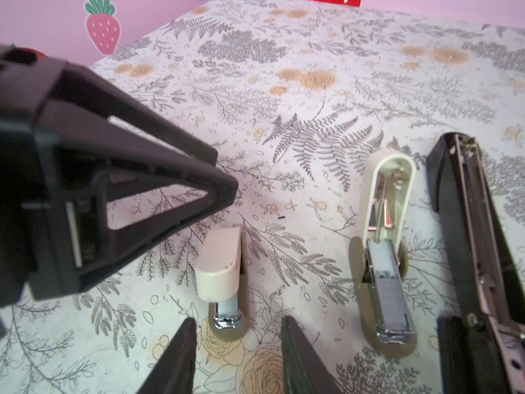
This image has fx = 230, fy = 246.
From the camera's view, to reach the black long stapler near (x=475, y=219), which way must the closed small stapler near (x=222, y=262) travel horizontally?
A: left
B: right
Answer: B
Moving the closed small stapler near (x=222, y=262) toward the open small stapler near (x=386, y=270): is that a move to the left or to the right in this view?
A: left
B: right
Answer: B
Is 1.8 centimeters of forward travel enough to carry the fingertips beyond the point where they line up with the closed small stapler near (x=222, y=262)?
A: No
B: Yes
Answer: A
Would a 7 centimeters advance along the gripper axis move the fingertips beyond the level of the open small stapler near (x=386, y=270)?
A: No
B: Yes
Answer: B
